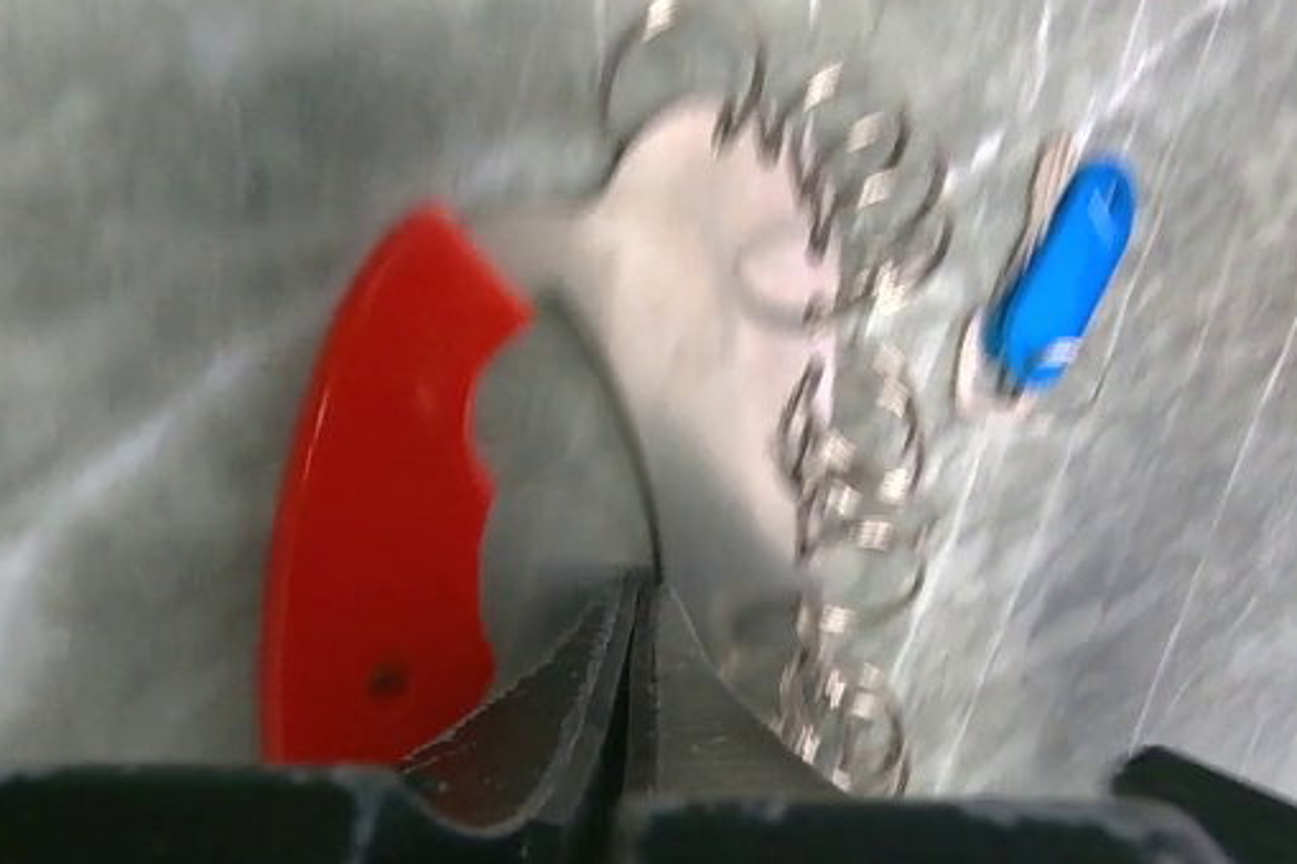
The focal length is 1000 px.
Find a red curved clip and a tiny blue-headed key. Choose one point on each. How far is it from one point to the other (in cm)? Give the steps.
Red curved clip: pixel (378, 656), depth ≈ 12.9 cm
Tiny blue-headed key: pixel (1040, 319), depth ≈ 18.4 cm
Difference across the image ≈ 11.8 cm
Depth difference = 18.4 − 12.9 = 5.5 cm
Total distance = √(difference across the image² + depth difference²) = √(11.8² + 5.5²) = 13.0 cm
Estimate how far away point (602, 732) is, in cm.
9.1
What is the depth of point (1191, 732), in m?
0.282
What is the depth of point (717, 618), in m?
0.166
